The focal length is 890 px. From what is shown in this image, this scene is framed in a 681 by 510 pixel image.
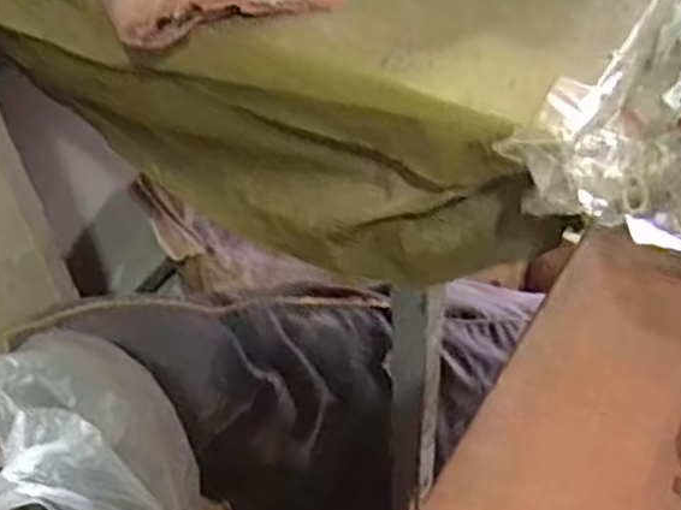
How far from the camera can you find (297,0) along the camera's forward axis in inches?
20.83

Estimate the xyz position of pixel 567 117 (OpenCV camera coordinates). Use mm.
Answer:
(117, -71, 468)

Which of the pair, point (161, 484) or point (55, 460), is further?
point (161, 484)

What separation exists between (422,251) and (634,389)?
205 mm

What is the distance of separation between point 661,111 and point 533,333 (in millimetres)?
179

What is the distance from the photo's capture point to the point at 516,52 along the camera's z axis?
0.509 metres

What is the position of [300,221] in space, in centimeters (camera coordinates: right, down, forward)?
(-2.7, -2.2, 60.5)

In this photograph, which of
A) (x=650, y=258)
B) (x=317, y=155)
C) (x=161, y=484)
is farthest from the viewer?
(x=317, y=155)

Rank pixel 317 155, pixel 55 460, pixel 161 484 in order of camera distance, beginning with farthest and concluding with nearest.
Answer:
pixel 317 155
pixel 161 484
pixel 55 460

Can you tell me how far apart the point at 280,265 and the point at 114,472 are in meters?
0.802

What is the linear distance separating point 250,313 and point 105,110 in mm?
276

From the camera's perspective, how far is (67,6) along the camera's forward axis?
0.588 metres

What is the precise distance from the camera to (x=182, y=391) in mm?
814

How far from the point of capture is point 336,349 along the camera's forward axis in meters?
0.861

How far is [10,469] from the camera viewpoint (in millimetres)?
376

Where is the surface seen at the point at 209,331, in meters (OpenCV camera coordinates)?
(-0.123, 0.072, 0.835)

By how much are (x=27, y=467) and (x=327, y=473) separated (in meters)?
0.494

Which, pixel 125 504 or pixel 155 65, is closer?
pixel 125 504

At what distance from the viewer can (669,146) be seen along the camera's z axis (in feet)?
1.553

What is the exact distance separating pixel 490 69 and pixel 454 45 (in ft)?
0.098

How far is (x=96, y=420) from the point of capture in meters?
0.473

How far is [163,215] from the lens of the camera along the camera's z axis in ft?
3.694

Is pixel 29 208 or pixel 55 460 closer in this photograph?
pixel 55 460
